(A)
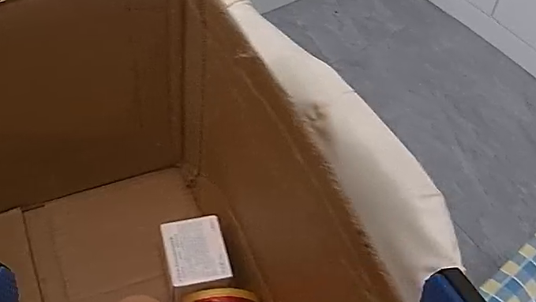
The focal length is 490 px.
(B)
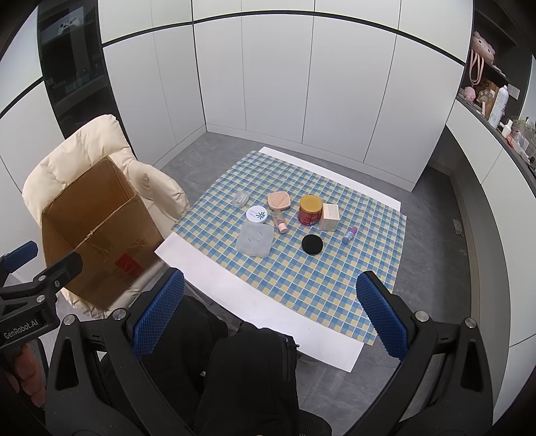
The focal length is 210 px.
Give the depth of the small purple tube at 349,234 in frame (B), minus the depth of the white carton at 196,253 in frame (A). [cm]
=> 15.4 centimeters
